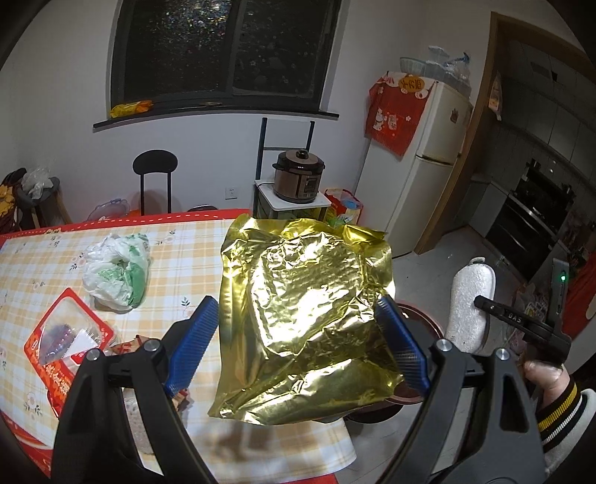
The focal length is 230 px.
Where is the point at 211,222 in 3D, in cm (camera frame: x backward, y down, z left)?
(-57.8, -4.4, 23.0)

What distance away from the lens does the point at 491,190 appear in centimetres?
208.0

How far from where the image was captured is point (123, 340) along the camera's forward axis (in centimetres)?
28.4

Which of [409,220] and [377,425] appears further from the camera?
[409,220]

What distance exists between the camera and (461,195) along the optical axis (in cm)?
160.3

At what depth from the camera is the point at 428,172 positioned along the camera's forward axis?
1.267 metres

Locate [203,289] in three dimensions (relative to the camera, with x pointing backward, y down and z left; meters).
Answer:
(-0.412, 0.099, 0.183)

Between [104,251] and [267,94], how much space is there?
139.3 cm

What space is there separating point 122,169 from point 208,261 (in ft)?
3.658

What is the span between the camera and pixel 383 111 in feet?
4.358

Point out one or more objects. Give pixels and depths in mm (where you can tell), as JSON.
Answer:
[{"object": "white-green plastic bag", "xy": [116, 276], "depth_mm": 314}, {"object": "gold foil bag", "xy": [302, 313], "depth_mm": 110}, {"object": "red carton", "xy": [67, 335]}]

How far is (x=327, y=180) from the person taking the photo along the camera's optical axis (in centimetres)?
177.9

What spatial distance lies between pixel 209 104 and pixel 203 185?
1.731 ft

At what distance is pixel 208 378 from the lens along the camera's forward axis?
0.923ft

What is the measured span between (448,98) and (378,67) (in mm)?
628

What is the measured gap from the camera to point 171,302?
37.3cm

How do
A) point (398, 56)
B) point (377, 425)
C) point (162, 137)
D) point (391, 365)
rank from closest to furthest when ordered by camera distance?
point (391, 365), point (377, 425), point (162, 137), point (398, 56)

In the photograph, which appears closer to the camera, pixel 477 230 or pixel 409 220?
pixel 409 220
